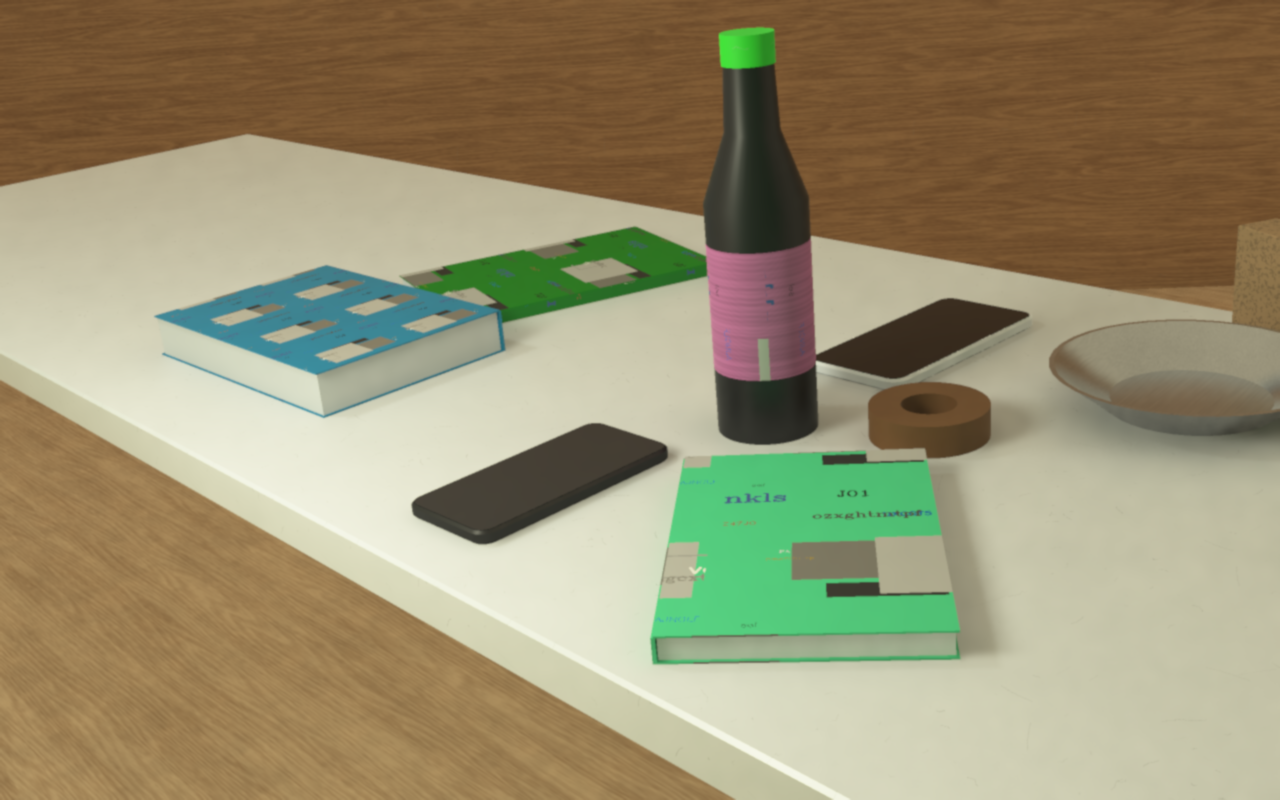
| the phone at [921, 343] depth estimate | 96 cm |
| range to the bottle at [759, 258] | 81 cm |
| the point at [365, 136] vs the point at [346, 794] farther | the point at [365, 136] |
| the plate at [1177, 374] camera distance | 88 cm |
| camera range to the point at [488, 305] | 111 cm |
| straight-line distance the point at [1228, 374] to the point at [1078, 136] | 276 cm |
| the point at [151, 302] depth from viewpoint | 124 cm |
| camera range gap the point at [1078, 136] over the point at [1228, 374] | 260 cm |
